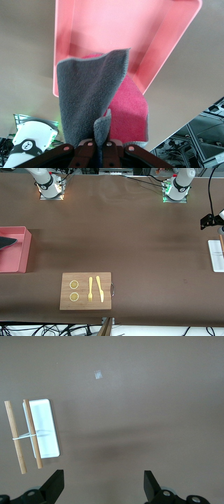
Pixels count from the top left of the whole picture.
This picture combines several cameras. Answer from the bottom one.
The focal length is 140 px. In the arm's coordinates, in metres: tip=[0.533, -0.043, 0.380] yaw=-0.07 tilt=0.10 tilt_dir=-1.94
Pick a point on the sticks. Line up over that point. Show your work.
Sticks: pixel (15, 436)
Where the gripper would land: (113, 419)
Offset right in the image ≈ -0.304 m
Offset up in the image ≈ -0.025 m
Image right, in the arm's axes = (cos(yaw), sin(yaw)) = (cos(-0.07), sin(-0.07)) = (0.998, -0.070)
Image up, in the arm's axes = (-sin(yaw), cos(yaw)) = (0.070, 0.998)
Move = offset right × image right + offset up × image up = -0.304 × (0.998, -0.070) + (-0.025) × (0.070, 0.998) = (-0.305, -0.004) m
Goal = tip + move = (0.533, -0.043) + (-0.305, -0.004) = (0.228, -0.047) m
Distance to move = √((-0.305)² + (-0.004)²) = 0.305 m
Lined up already (within 0.02 m)? 0.305 ≥ 0.02, so no
